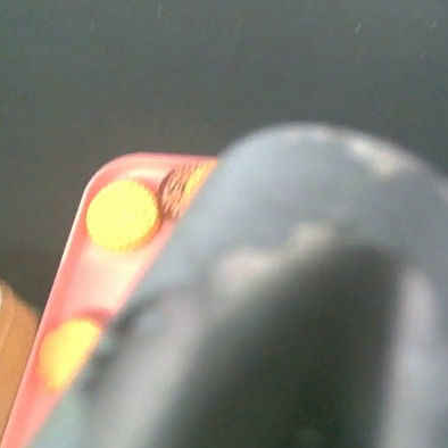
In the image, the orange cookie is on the left.
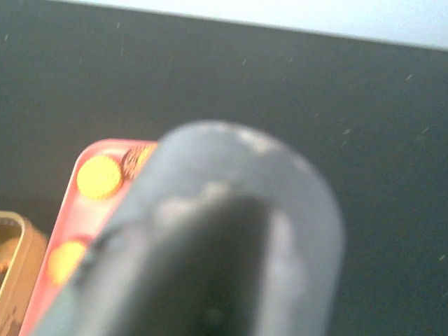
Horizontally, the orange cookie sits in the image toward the left.
